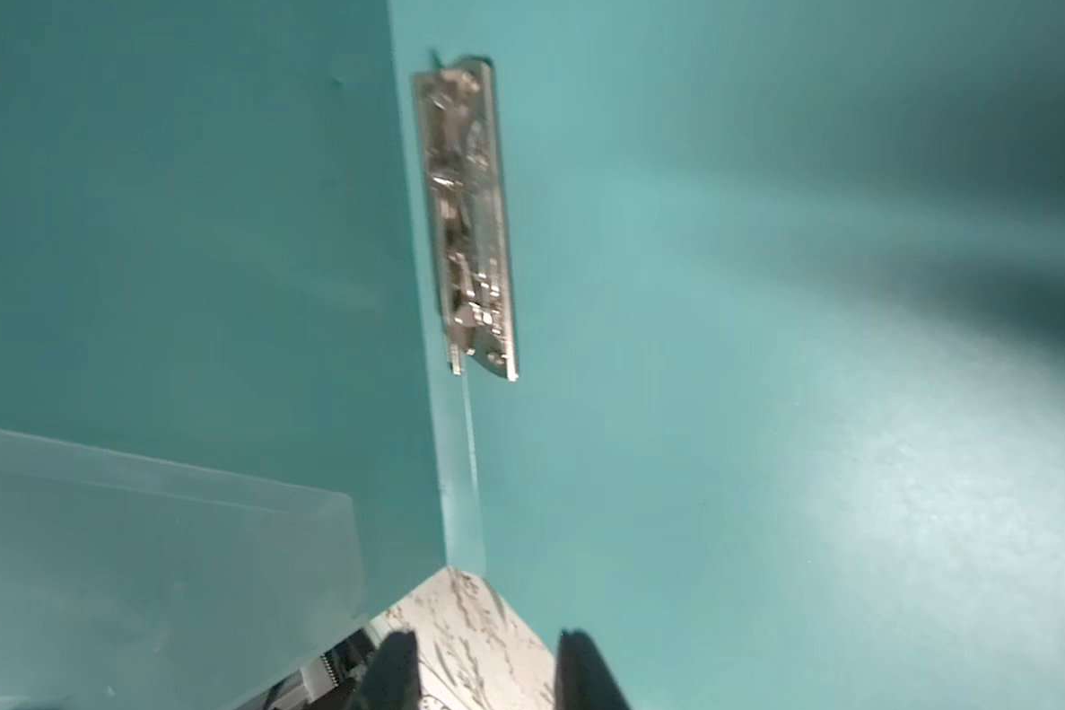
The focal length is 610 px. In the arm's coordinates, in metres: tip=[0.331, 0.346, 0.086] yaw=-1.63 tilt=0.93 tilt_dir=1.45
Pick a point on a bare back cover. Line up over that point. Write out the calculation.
Bare back cover: at (869, 449)
Spot straight below the gripper: (731, 484)
Error right in the image ≈ 0.023 m
Error up in the image ≈ 0.019 m
Image right, in the arm's axes = (cos(yaw), sin(yaw)) = (cos(-1.63), sin(-1.63)) = (-0.059, -0.998)
Image up, in the arm's axes = (-sin(yaw), cos(yaw)) = (0.998, -0.059)
Move = error right × image right + error up × image up = 0.023 × (-0.059, -0.998) + 0.019 × (0.998, -0.059) = (0.018, -0.024) m
New position = tip + move = (0.331, 0.346) + (0.018, -0.024) = (0.349, 0.322) m
Distance to move = √(0.018² + (-0.024)²) = 0.030 m
Lined up before the move (within 0.02 m)? 0.030 ≥ 0.02, so no
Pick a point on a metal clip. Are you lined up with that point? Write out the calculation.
Metal clip: at (467, 224)
Spot straight below the gripper: (731, 484)
Error right in the image ≈ -0.089 m
Error up in the image ≈ 0.036 m
Image right, in the arm's axes = (cos(yaw), sin(yaw)) = (cos(-1.63), sin(-1.63)) = (-0.059, -0.998)
Image up, in the arm's axes = (-sin(yaw), cos(yaw)) = (0.998, -0.059)
Move = error right × image right + error up × image up = -0.089 × (-0.059, -0.998) + 0.036 × (0.998, -0.059) = (0.041, 0.087) m
New position = tip + move = (0.331, 0.346) + (0.041, 0.087) = (0.372, 0.433) m
Distance to move = √(0.041² + 0.087²) = 0.096 m
Lined up (within 0.02 m)? 0.096 ≥ 0.02, so no
